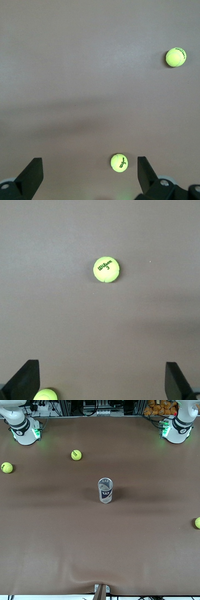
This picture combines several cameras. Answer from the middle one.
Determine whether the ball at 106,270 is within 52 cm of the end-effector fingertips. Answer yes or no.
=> yes
